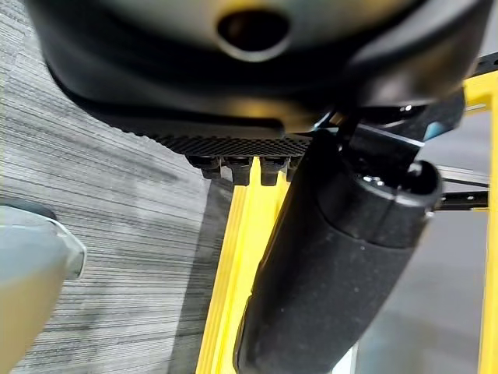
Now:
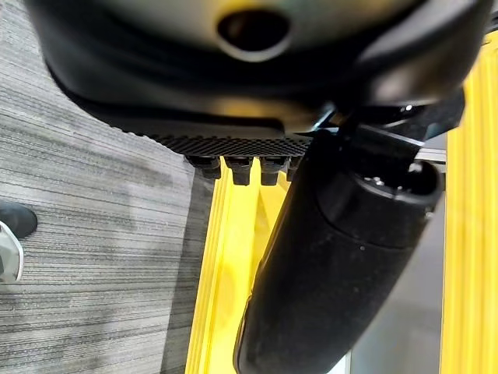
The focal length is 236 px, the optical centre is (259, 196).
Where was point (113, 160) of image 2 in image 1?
[132, 163]
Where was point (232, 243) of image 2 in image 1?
[247, 253]
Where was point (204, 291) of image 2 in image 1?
[217, 300]
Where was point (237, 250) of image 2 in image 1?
[252, 260]
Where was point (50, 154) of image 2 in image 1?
[72, 155]
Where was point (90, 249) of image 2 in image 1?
[105, 252]
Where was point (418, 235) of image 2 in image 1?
on the gripper
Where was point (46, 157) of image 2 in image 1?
[68, 157]
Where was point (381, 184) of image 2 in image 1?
on the gripper
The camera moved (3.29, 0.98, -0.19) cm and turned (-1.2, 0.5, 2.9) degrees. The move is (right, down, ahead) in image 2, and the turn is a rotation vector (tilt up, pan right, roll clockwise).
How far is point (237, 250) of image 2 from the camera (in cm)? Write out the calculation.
Same point in image 1: (252, 260)
Lens distortion: small
Without the rotation = (252, 260) rotated by (1.2, -0.5, -2.9) degrees = (253, 255)
Disparity in x = 253 − 237 = 16 px
Pixels from centre = 253 − 259 = -6 px
Depth = (focal length × move right − pixels from centre × move ahead) / disparity = (236 × 3.29 − (-6) × (-0.19)) / 16 = (776.44 − 1.14) / 16 = 775.3 / 16 = 48.5 cm
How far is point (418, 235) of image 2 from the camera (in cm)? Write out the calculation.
Same point in image 1: it moves with the camera, so can't triangulate
Depth by eye ≈ 6.1 cm
